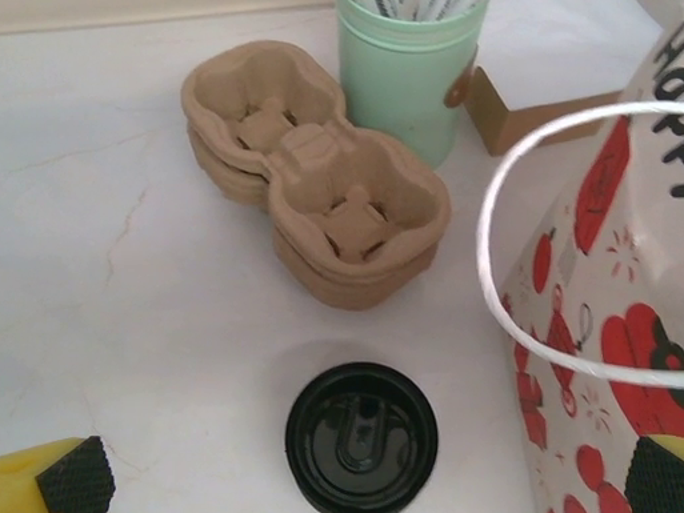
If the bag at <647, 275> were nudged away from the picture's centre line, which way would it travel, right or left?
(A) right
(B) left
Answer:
(A) right
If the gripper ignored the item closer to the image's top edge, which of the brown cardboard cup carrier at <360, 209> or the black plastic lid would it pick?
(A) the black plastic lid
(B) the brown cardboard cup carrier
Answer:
(A) the black plastic lid
